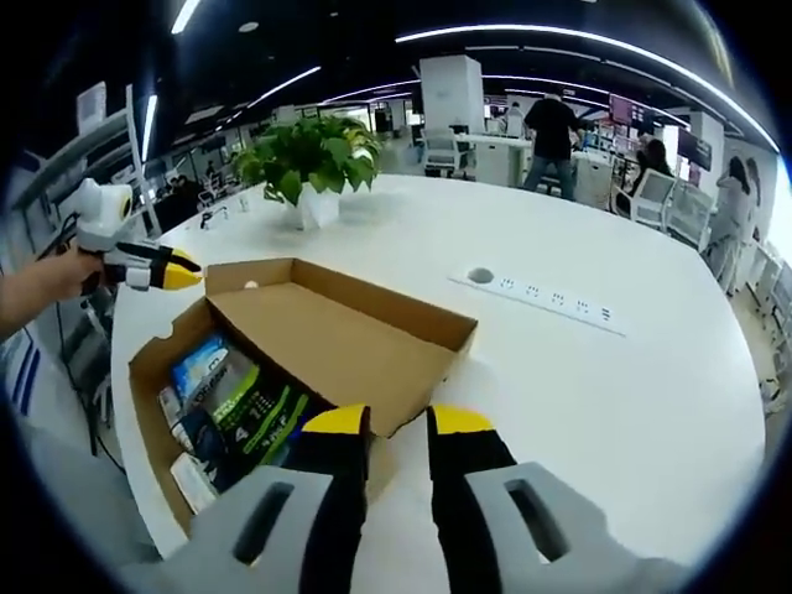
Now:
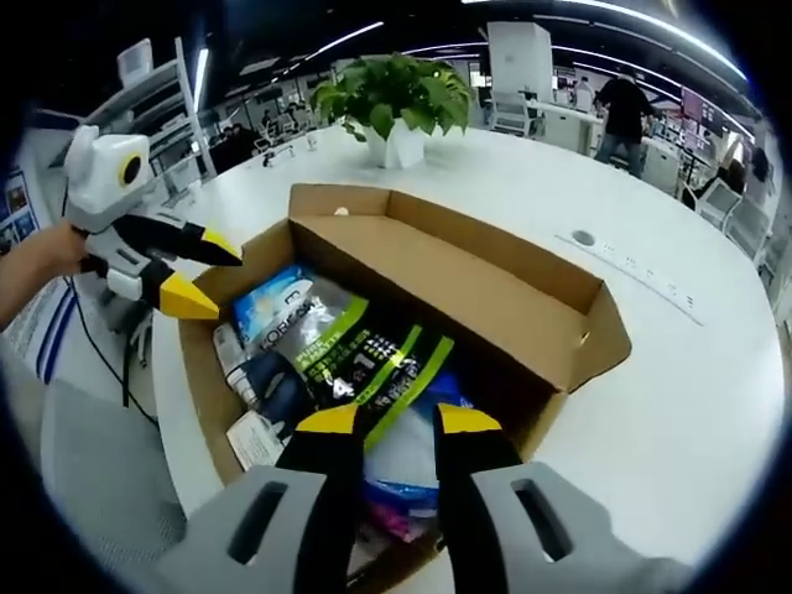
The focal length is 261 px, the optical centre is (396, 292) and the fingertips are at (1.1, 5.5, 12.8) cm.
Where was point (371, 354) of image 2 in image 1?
[259, 408]
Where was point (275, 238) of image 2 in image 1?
[196, 314]
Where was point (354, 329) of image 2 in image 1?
[251, 390]
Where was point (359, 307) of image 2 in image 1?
[254, 373]
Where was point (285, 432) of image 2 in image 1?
[209, 468]
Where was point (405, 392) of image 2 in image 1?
[278, 437]
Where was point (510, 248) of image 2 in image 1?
[390, 304]
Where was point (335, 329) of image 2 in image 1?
[239, 390]
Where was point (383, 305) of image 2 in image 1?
[267, 371]
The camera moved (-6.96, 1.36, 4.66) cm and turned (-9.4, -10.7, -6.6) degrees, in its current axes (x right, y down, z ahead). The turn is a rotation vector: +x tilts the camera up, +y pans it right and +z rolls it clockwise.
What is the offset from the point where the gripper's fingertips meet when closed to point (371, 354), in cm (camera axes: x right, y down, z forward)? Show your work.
Match in image 1: (259, 408)
Lens distortion: too large to triangulate
Depth by eye ≈ 16.4 cm
Right of the camera = (x − centre x) × depth ÷ focal length = (371 − 396) × 16.4 ÷ 261 = -1.6 cm
Down from the camera = (y − centre y) × depth ÷ focal length = (354 − 292) × 16.4 ÷ 261 = 3.9 cm
From the fingertips = (right, down, depth) − fingertips = (-1.6, 3.9, 16.4) − (1.1, 5.5, 12.8) = (-2.7, -1.6, 3.6) cm
Between the fingers? no
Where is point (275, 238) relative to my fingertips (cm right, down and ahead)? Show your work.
Match in image 1: (196, 314)
Lens distortion: too large to triangulate
Depth by eye ≈ 25.9 cm
Right of the camera ≈ -13.2 cm
Down from the camera ≈ -5.9 cm
From the fingertips = (right, down, depth) − fingertips = (-13.2, -5.9, 25.9) − (1.1, 5.5, 12.8) = (-14.3, -11.4, 13.1) cm
Between the fingers? no
